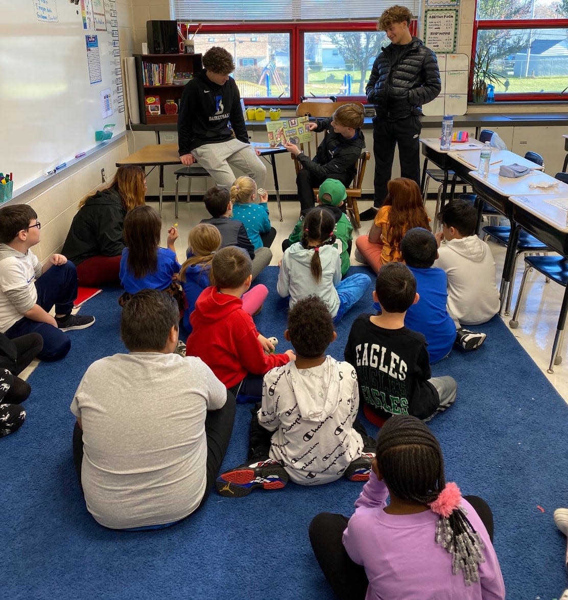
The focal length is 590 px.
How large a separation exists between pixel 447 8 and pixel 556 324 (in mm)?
3750

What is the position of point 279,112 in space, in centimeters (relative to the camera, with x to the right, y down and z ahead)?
(-5, -184, 584)

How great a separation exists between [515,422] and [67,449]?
1881mm

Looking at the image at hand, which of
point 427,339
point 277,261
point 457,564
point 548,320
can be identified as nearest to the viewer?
point 457,564

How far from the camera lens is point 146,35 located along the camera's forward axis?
19.5 ft

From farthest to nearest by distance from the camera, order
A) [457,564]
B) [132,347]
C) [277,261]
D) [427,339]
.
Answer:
[277,261]
[427,339]
[132,347]
[457,564]

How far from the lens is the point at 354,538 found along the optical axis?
1.42 m

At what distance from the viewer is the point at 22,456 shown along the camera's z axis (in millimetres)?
2379

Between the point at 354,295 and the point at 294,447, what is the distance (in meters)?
1.63

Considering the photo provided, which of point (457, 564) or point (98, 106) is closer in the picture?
point (457, 564)

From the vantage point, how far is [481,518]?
5.62 feet

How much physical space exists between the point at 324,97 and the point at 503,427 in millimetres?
4333

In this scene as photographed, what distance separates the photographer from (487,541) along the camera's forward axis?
1329 millimetres

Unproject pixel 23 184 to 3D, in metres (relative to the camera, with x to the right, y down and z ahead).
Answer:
(-1.61, -0.71, 3.67)

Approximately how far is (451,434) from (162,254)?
69.0 inches

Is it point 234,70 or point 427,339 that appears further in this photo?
point 234,70

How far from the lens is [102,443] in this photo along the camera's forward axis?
1773mm

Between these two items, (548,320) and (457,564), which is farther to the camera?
(548,320)

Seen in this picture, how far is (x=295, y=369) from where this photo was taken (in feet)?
6.76

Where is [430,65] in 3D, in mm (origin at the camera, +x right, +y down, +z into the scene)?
(1184, -1896, 4793)

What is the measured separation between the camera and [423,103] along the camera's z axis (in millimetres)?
4887

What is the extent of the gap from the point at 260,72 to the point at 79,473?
5109 mm

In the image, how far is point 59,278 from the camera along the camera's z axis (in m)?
3.36
